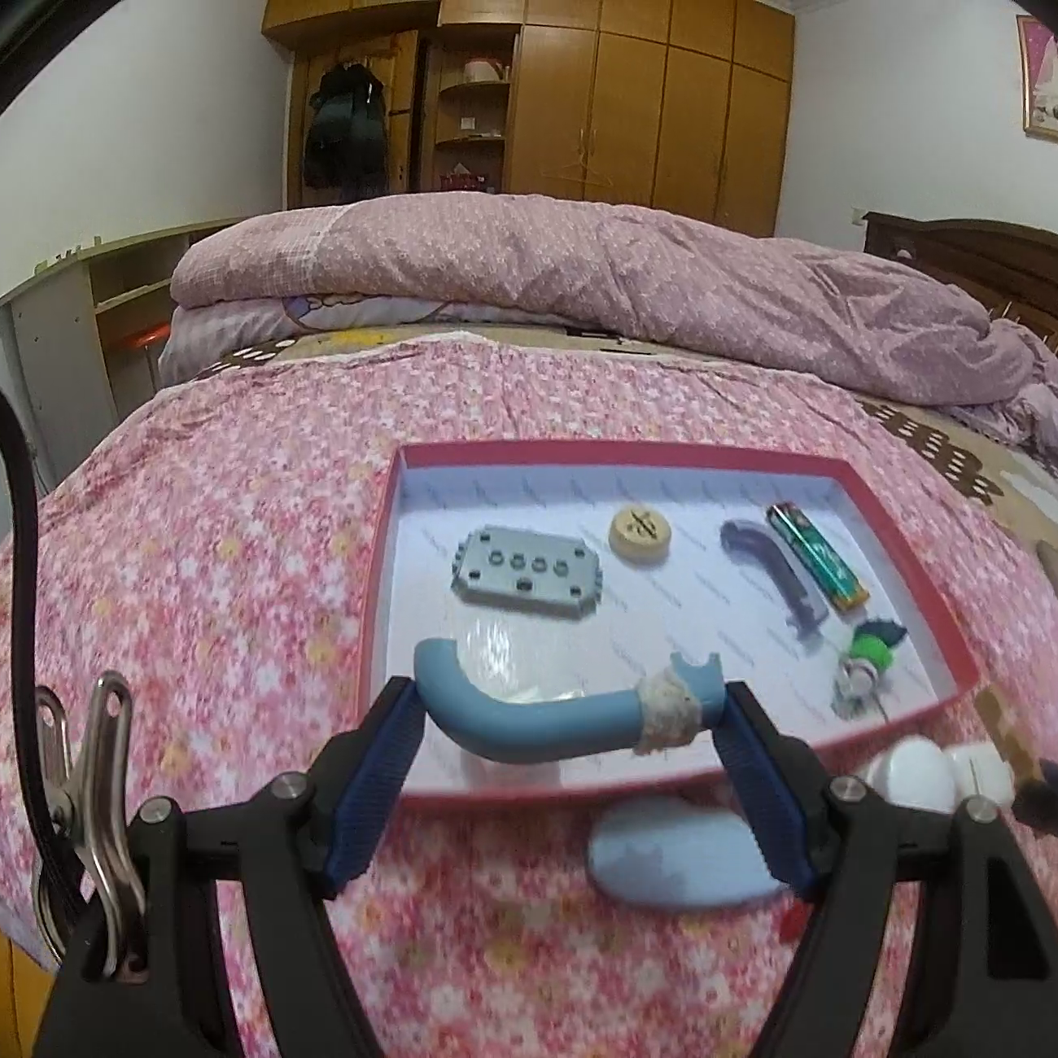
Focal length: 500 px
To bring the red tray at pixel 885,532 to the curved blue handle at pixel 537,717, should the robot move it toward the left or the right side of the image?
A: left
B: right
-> A
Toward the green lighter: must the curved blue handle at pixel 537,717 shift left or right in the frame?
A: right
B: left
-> A
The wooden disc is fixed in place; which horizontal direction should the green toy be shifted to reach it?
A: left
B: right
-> A
